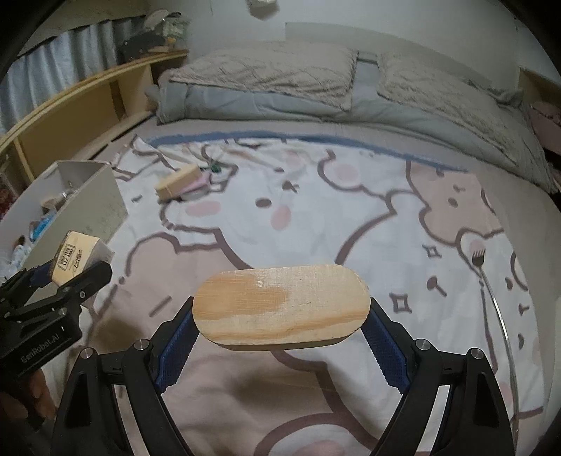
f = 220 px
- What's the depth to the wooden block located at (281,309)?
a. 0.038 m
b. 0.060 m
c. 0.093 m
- c
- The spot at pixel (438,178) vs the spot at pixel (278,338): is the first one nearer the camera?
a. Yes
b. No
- b
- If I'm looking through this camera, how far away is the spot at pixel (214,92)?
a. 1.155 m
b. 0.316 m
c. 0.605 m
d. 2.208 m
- c
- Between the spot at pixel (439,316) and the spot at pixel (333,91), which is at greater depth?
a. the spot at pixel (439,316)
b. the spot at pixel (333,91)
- b
